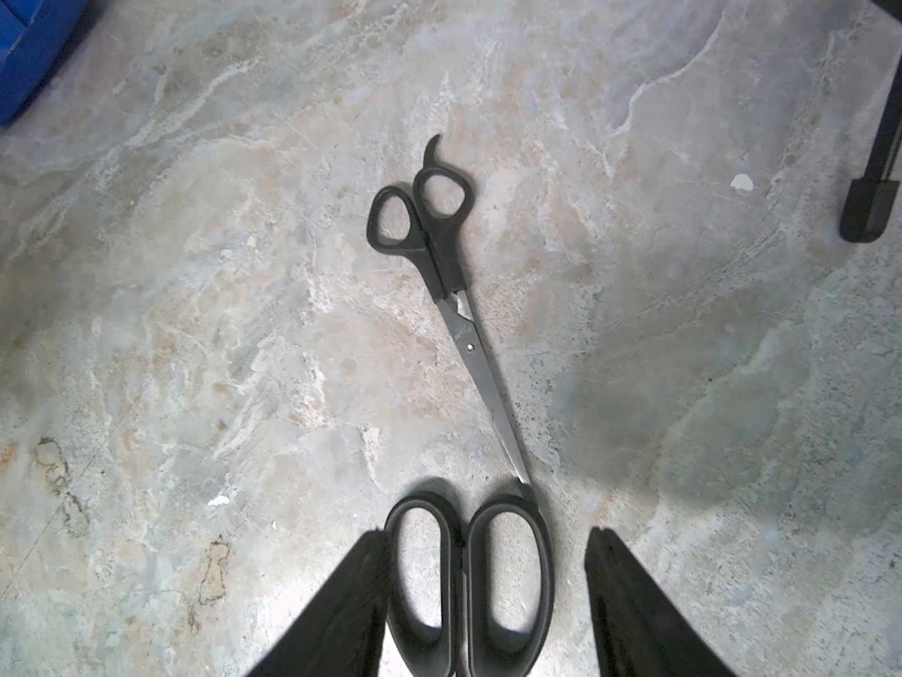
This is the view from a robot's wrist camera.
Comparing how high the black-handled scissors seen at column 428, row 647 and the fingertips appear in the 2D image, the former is lower.
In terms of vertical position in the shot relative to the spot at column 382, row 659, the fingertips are further up.
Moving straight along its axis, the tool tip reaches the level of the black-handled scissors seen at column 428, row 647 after 22 millimeters.
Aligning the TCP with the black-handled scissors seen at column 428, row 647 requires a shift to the left.
